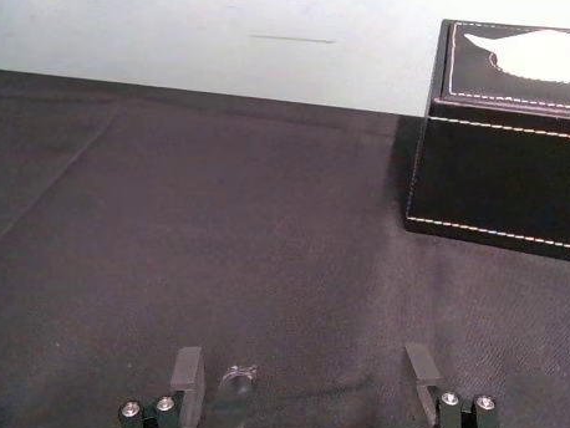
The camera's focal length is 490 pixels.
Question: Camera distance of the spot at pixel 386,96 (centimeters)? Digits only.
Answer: 72.1

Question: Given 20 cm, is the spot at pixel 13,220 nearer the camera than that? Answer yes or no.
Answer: No.

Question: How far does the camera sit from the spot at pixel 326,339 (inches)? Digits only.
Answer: 10.4

